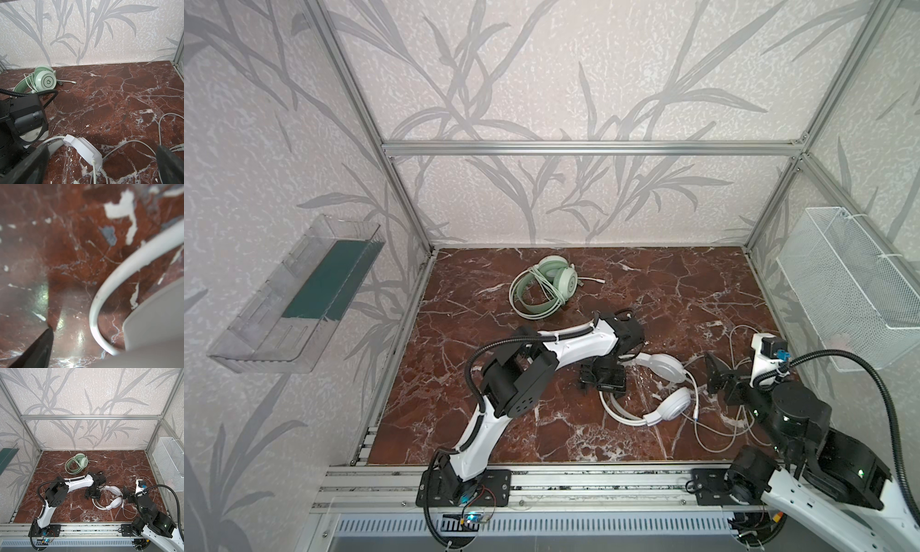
Q1. Does the white cup at (84, 148) sit on the left-hand side of the gripper in this picture?
A1. yes

Q2. The white cup at (84, 148) — depth (cm)? Roughly is fine.
A2. approximately 27cm

